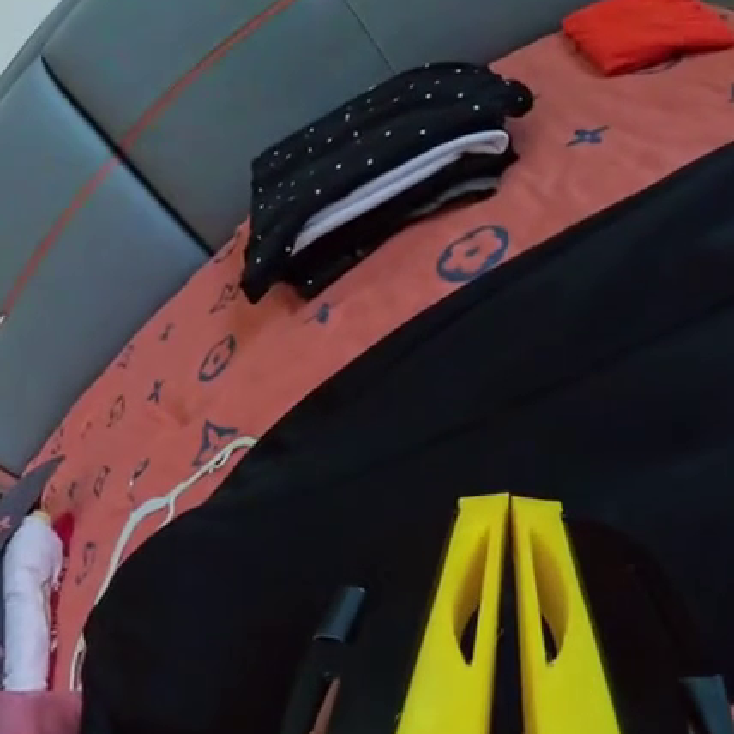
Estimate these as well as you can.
The black long pants at (721, 345) vs the spot at pixel (554, 695): is the first one nearer the camera? True or false?

false

Which is closer: the spot at pixel (429, 84), the spot at pixel (458, 271)?

spot at pixel (458, 271)

With the spot at pixel (714, 252) as zero, what's the depth of the folded black dotted garment at (374, 165), in millimetres? Digits only.

235

From where the camera stands, is the spot at pixel (117, 623) or the spot at pixel (143, 678) closer?

spot at pixel (143, 678)

What distance is the spot at pixel (175, 499) from the camera at, in millimetres? Digits only.

468

